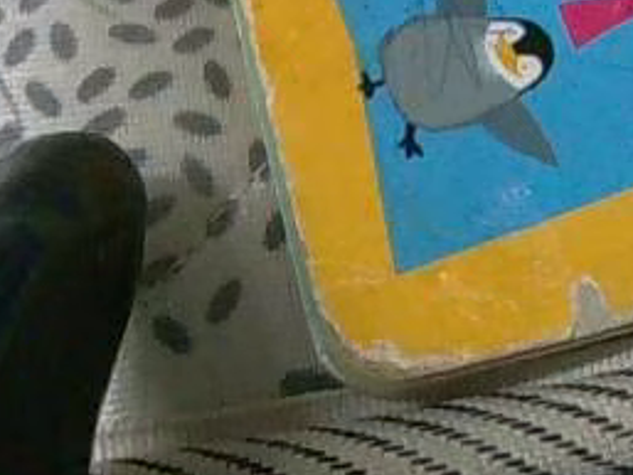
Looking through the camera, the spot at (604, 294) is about 10.1 cm away.
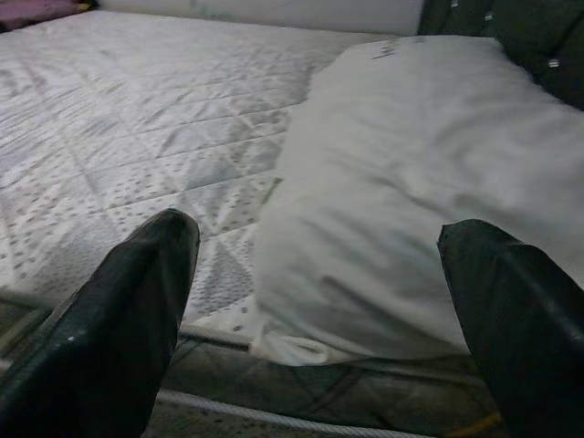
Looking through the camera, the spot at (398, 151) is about 31.4 cm away.
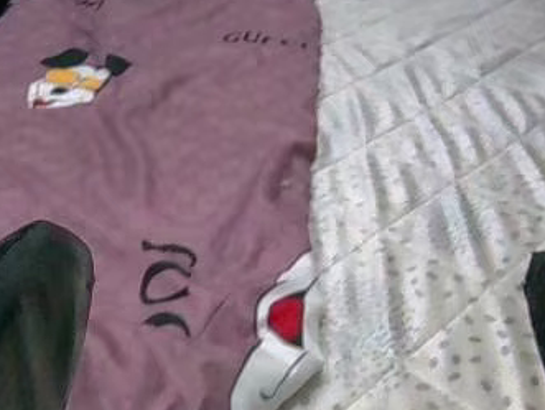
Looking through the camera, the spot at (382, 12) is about 92.6 cm away.
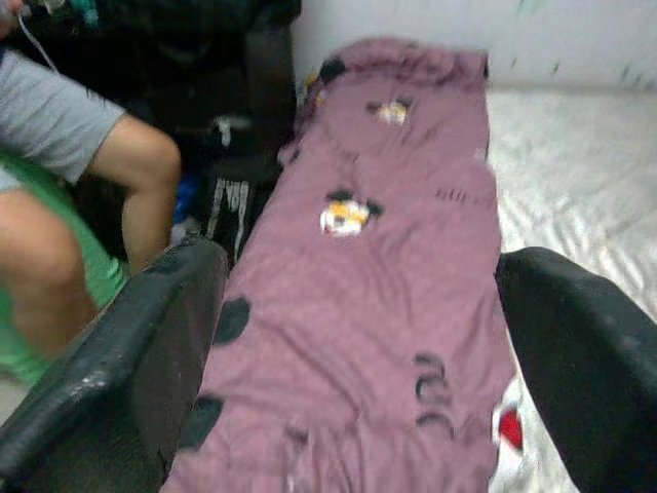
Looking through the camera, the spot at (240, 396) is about 49.8 cm away.
